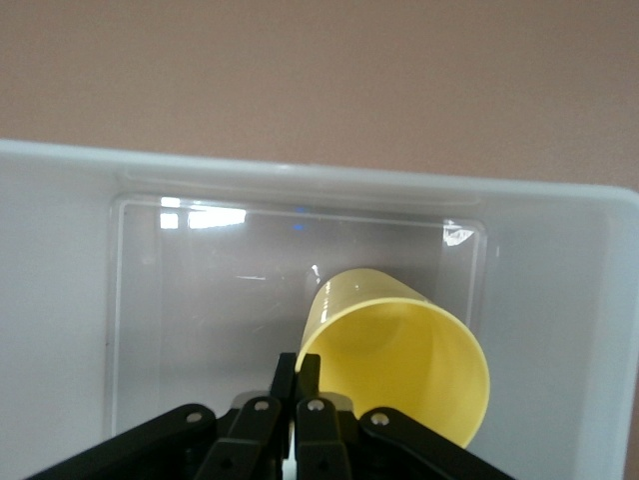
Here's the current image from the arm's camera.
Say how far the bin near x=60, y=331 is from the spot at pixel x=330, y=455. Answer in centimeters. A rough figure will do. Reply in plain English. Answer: Straight-line distance, the bin near x=60, y=331 to the spot at pixel x=330, y=455: 20 cm.
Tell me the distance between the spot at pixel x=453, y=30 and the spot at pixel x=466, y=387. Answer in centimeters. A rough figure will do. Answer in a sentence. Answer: The actual distance between the spot at pixel x=453, y=30 and the spot at pixel x=466, y=387 is close to 20 cm.
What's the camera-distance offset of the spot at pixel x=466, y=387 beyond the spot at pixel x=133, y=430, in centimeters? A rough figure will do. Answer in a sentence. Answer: The spot at pixel x=466, y=387 is more remote from the camera than the spot at pixel x=133, y=430 by 6 cm.
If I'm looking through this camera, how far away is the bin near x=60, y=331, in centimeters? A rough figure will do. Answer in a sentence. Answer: The range from the camera to the bin near x=60, y=331 is 22 cm.
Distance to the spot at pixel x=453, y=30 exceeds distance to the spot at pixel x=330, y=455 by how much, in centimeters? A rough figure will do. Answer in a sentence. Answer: The depth of the spot at pixel x=453, y=30 exceeds that of the spot at pixel x=330, y=455 by 14 cm.
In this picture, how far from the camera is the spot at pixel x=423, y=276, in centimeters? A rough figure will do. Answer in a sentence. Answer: Seen from the camera, the spot at pixel x=423, y=276 lies at a depth of 23 cm.
